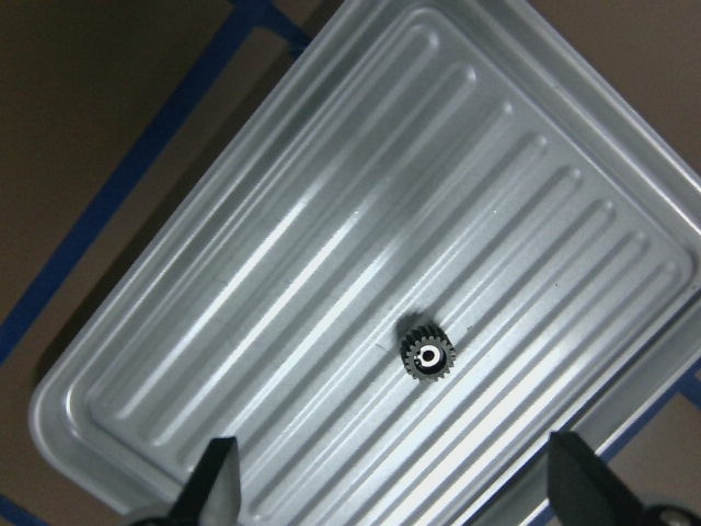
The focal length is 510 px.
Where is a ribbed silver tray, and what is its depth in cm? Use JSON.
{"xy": [441, 167], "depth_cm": 20.2}
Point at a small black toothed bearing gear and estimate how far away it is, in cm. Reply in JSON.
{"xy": [427, 347], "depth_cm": 20.8}
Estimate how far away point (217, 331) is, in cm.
21.3
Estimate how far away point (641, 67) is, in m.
0.198
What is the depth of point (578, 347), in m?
0.220
